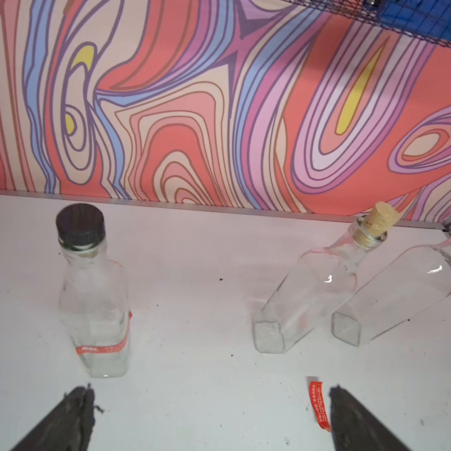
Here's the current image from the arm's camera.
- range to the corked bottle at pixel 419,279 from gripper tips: 36.3 centimeters.
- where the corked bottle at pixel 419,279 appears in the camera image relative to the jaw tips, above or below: Above.
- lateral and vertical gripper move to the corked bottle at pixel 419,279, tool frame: 26.4 centimeters to the right / 10.4 centimeters down.
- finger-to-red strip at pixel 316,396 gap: 39.3 centimeters.
